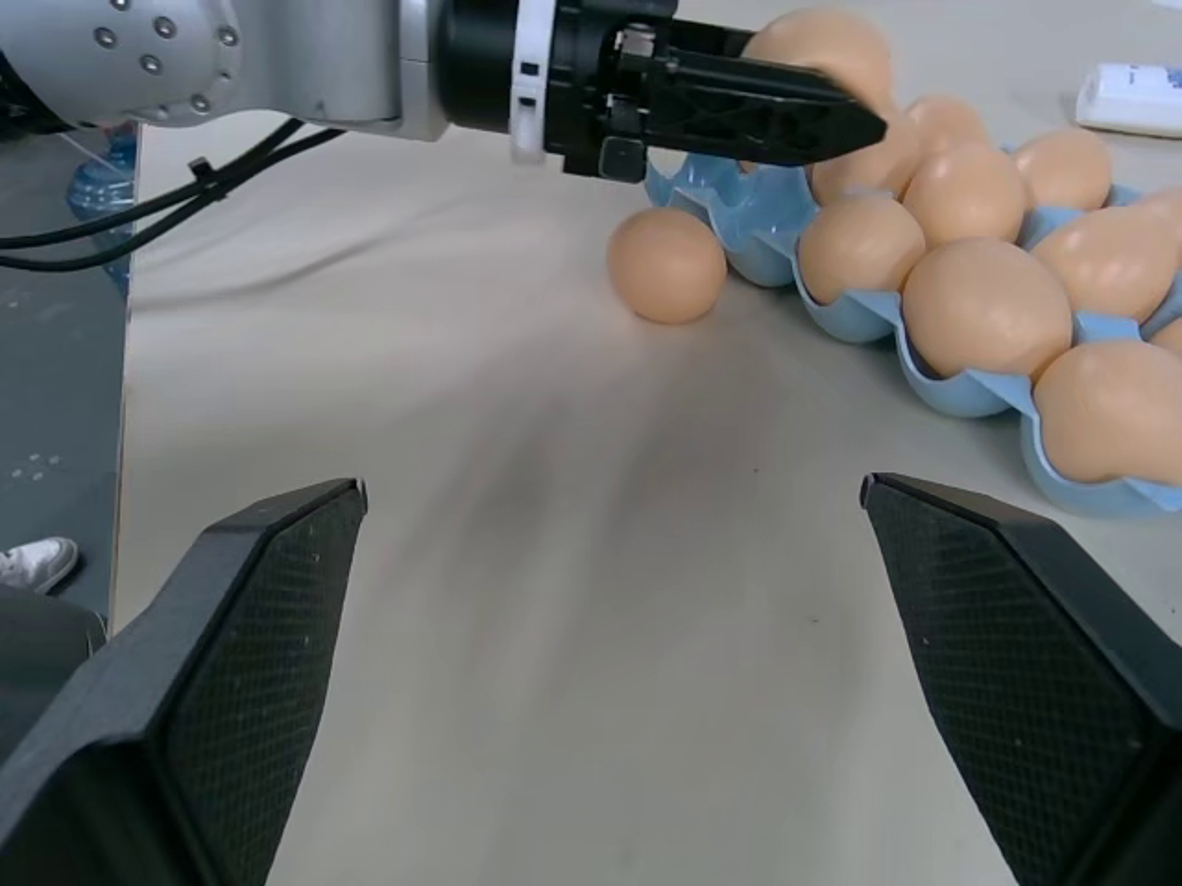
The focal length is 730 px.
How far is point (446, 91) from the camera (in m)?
0.22
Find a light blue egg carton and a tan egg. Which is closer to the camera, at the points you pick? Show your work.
Light blue egg carton: at (761, 211), depth: about 30.4 cm
Tan egg: at (1110, 395), depth: about 20.3 cm
Comparison: 20.3 < 30.4
Closer to the camera: tan egg
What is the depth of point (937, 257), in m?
0.23
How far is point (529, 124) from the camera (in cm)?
21.8
